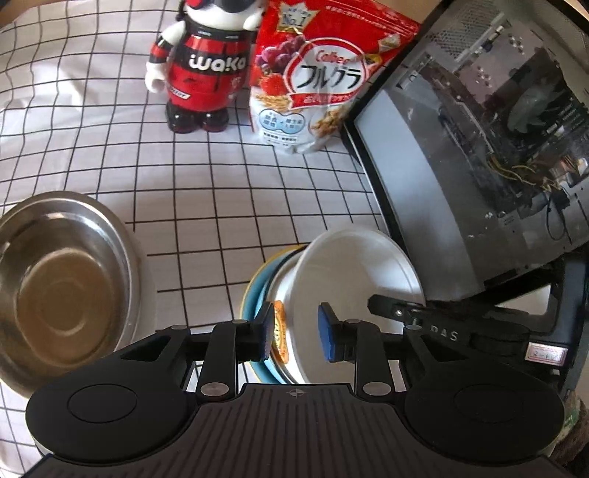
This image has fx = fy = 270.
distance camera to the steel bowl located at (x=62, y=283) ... 187 mm.
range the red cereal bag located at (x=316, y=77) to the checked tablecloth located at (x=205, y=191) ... 194 mm.
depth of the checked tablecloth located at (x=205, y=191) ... 315 mm.
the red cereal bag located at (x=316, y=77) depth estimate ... 293 mm.
